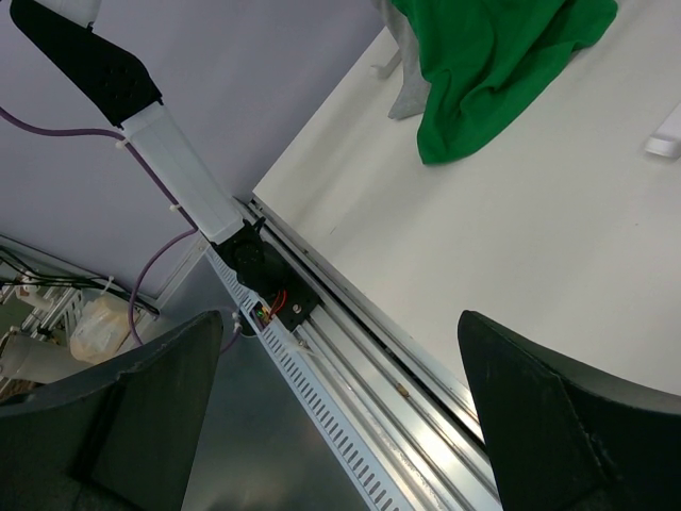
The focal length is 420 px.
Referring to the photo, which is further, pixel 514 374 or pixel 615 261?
pixel 615 261

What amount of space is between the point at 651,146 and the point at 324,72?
25.84 inches

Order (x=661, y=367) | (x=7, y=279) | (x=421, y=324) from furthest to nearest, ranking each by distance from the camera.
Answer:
(x=7, y=279) → (x=421, y=324) → (x=661, y=367)

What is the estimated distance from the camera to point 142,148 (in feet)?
1.527

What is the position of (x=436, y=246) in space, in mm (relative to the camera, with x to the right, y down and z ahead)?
(122, -18, 551)

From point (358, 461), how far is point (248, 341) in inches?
11.23

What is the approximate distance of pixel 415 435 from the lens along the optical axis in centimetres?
45.8

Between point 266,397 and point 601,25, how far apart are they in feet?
2.248

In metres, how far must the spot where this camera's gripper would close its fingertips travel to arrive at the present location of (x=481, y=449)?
0.348

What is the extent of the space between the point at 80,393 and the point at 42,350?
3.287ft

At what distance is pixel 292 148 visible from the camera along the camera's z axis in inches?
34.13

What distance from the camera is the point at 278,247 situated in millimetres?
757

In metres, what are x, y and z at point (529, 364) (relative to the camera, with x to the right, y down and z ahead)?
(0.041, 0.023, 0.092)

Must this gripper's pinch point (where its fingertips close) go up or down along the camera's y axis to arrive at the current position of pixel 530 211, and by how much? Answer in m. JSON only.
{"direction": "up", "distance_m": 0.078}

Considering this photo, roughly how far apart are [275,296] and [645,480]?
24.98 inches

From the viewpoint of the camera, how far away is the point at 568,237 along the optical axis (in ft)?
1.490

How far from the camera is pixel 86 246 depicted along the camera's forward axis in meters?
0.803

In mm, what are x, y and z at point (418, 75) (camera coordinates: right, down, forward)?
(123, -308, 689)

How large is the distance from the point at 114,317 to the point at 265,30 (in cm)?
67.7

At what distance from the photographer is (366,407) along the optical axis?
1.667ft

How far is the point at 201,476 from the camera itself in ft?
2.018

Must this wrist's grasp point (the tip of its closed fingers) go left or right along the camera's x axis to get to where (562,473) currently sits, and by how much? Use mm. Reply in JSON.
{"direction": "right", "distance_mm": 43}

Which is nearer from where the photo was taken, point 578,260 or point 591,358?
point 591,358

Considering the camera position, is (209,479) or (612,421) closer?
(612,421)

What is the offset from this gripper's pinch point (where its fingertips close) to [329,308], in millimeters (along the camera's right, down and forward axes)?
(-21, 51, 467)

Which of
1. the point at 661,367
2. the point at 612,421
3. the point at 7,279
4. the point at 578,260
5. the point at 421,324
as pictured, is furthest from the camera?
the point at 7,279

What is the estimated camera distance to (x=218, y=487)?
23.14 inches
